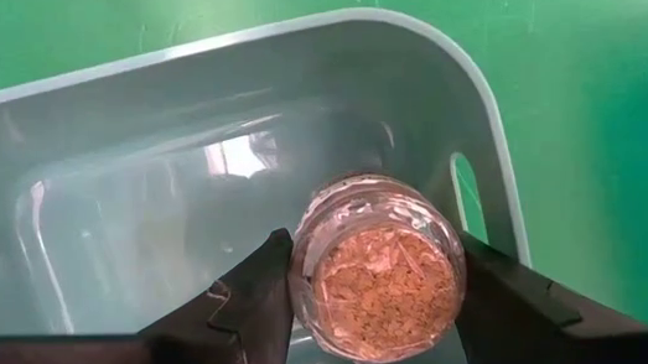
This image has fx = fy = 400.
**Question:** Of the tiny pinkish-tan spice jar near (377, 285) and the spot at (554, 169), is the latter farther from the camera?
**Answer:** Yes

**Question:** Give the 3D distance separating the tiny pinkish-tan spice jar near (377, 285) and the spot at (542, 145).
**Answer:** Estimated: 10.0 cm.

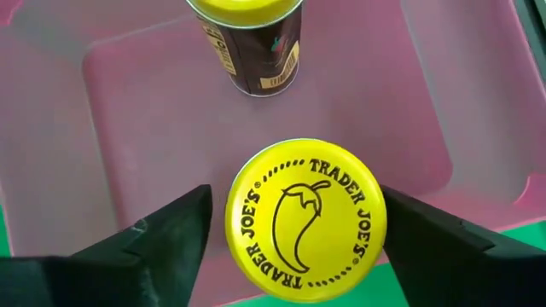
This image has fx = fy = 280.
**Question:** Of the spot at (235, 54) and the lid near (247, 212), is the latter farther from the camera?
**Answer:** No

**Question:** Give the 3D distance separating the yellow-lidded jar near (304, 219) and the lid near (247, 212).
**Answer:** Estimated: 1.7 cm.

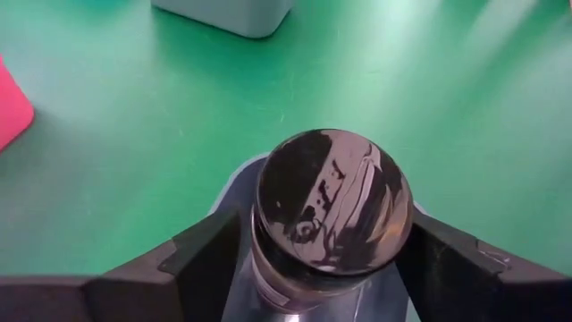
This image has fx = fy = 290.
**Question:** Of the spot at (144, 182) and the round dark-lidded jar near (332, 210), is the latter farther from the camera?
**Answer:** No

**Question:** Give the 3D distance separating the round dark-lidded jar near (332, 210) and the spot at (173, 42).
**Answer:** Estimated: 25.5 cm.

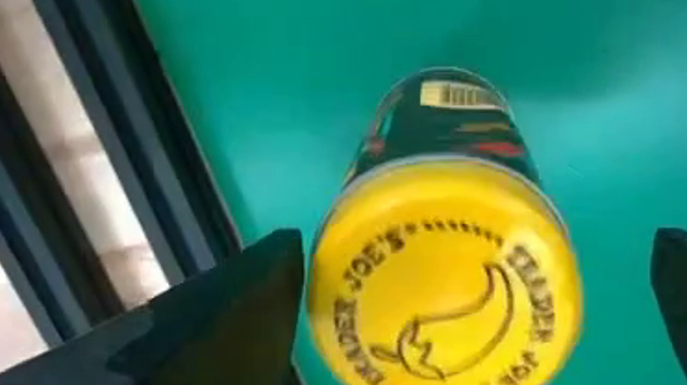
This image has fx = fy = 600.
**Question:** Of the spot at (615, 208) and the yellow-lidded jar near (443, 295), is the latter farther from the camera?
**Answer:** No

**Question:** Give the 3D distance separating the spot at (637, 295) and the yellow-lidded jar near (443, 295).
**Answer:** Estimated: 15.0 cm.

